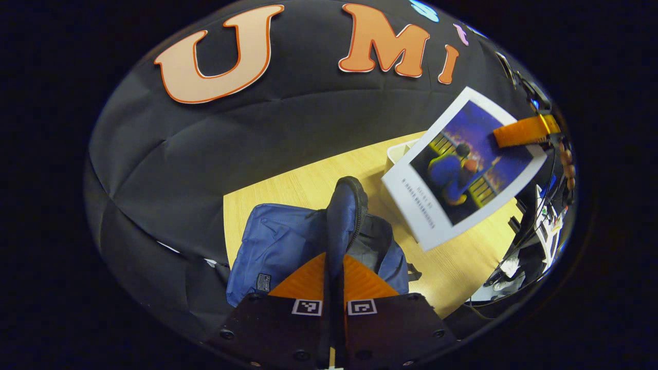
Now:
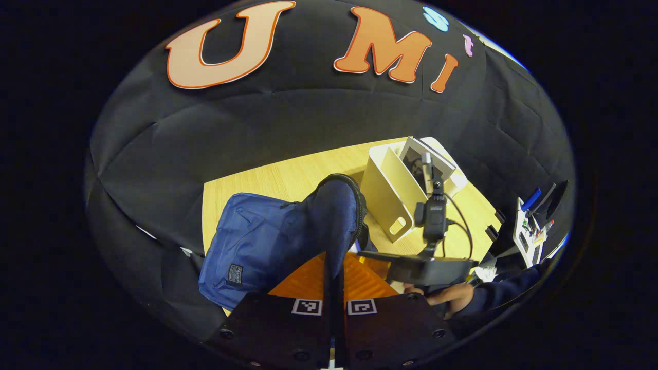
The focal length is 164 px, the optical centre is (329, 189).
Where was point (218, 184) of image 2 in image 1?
[237, 196]
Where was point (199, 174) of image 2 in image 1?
[217, 188]
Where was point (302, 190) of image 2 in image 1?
[322, 196]
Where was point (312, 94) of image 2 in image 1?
[322, 98]
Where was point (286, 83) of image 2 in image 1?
[293, 89]
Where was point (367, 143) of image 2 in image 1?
[382, 142]
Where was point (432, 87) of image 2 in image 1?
[439, 79]
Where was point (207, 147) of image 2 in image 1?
[222, 160]
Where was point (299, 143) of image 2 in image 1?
[315, 148]
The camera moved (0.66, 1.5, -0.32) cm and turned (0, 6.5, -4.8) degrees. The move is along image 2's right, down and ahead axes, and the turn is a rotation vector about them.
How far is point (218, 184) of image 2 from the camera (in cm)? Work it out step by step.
Same point in image 1: (237, 196)
Lens distortion: too large to triangulate
Estimated depth ~ 53.1 cm
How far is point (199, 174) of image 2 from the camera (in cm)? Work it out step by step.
Same point in image 1: (217, 188)
Lens distortion: too large to triangulate
Estimated depth ~ 46.2 cm
